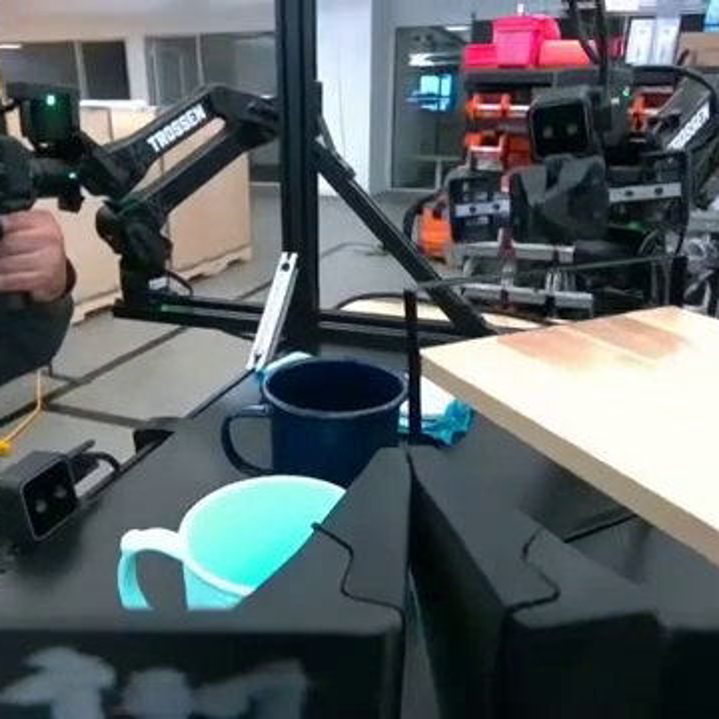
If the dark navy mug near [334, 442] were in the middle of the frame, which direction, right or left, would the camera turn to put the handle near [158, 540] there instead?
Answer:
left
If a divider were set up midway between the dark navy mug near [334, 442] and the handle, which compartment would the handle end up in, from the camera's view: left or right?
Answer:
left
